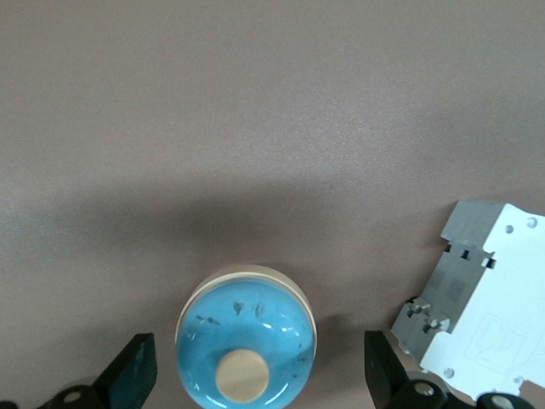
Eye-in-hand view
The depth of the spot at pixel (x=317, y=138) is 165 mm.
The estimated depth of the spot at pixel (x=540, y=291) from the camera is 136 mm.
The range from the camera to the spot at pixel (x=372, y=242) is 169 mm.
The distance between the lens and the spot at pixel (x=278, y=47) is 163 mm.
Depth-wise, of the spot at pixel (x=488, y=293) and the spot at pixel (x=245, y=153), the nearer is the spot at pixel (x=488, y=293).
